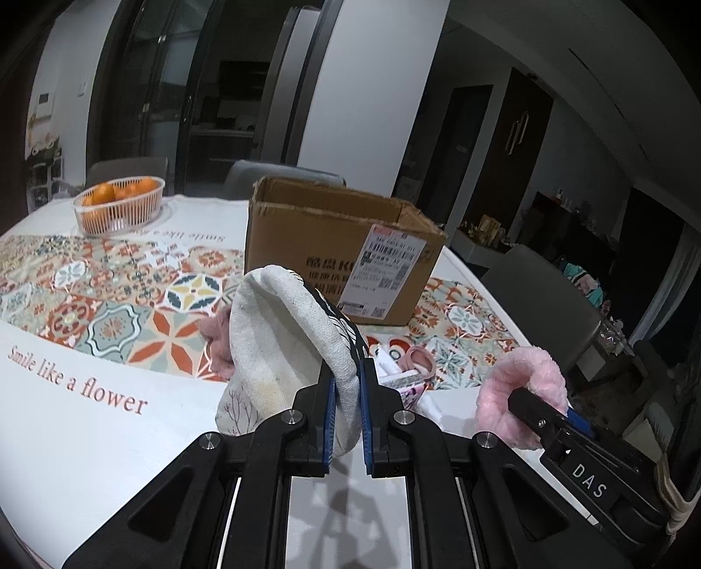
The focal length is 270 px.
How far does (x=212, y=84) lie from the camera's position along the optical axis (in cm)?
240.9

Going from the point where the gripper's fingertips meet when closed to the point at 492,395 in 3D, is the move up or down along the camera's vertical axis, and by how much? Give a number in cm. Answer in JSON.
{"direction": "down", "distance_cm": 3.4}

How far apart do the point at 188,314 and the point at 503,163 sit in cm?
289.3

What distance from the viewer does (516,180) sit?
7.352 ft

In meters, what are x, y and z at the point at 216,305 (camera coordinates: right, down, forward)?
(-0.177, 0.011, 0.333)

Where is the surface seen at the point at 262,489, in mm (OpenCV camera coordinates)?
(-19, 43, 47)

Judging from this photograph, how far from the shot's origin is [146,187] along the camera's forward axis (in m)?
0.477

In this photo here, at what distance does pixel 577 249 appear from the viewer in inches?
98.24

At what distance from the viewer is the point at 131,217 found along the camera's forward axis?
42.3 cm

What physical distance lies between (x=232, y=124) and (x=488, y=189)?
3249mm

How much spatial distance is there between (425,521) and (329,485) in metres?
0.191

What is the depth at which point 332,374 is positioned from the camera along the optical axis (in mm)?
105

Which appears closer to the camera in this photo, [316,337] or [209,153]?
[316,337]

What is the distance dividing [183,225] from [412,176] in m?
3.604

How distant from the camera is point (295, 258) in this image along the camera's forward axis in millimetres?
290

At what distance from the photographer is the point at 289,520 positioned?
6.09 inches

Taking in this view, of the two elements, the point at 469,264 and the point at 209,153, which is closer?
the point at 469,264

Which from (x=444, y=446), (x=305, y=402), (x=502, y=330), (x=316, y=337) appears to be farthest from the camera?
(x=502, y=330)

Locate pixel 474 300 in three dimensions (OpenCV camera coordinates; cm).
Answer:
(27.0, 0.7, 52.8)

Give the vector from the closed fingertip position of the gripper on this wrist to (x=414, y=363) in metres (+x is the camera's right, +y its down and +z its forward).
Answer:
(0.087, 0.051, 0.202)

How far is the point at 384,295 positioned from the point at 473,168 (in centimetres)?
270.1

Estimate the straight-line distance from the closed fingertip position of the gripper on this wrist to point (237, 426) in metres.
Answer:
0.088

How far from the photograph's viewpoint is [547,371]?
135 mm

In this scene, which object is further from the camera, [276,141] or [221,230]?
[276,141]

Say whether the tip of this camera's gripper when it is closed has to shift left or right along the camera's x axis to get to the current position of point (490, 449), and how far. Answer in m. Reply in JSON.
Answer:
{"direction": "right", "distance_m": 0.040}

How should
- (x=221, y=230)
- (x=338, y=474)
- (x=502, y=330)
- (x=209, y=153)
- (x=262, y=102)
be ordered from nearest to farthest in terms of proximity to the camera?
(x=338, y=474) → (x=502, y=330) → (x=221, y=230) → (x=262, y=102) → (x=209, y=153)

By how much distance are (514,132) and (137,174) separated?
2903 mm
